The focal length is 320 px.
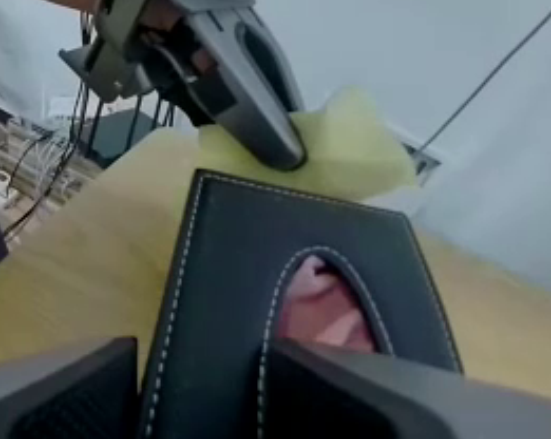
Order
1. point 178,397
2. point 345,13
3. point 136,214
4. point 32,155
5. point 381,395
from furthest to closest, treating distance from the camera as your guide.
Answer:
point 32,155 > point 345,13 > point 136,214 > point 178,397 > point 381,395

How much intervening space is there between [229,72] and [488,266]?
1.168 ft

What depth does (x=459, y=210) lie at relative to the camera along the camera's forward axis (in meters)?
0.731

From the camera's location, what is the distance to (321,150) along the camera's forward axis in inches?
7.38

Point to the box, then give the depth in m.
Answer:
[233,281], 0.123 m

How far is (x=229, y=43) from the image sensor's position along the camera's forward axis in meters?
0.154

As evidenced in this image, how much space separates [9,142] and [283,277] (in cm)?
102.6

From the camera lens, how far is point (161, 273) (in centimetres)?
21.3

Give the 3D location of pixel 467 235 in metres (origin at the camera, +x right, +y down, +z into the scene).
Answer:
(0.437, 0.042, 0.704)

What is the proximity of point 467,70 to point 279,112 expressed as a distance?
2.029 ft

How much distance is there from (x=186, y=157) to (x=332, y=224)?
0.666 ft

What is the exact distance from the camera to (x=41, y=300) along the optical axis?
0.167 m

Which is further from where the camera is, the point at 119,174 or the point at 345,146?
the point at 119,174

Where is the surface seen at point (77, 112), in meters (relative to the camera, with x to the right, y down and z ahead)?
(-0.555, -0.299, 0.750)

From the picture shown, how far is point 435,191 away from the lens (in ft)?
2.516

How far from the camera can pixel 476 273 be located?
33.2cm

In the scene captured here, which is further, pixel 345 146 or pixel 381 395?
pixel 345 146

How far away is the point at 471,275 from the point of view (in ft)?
1.072
